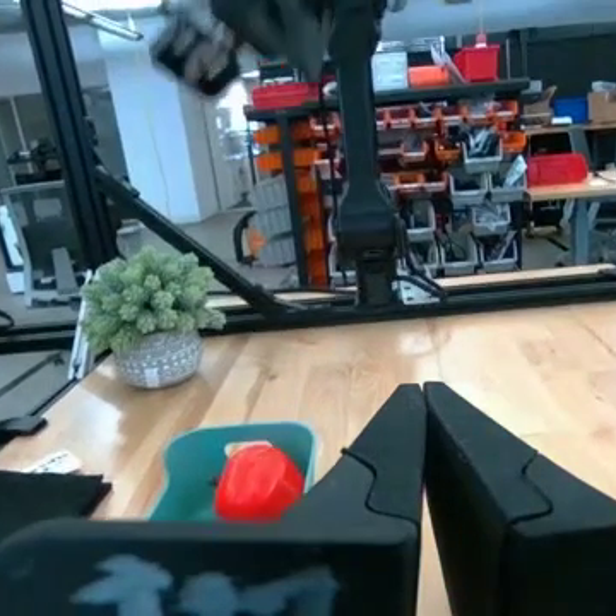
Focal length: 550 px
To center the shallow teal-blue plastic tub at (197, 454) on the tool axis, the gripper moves 12.7cm left and 17.1cm down.
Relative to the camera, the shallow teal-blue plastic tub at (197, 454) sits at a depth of 38.1cm.
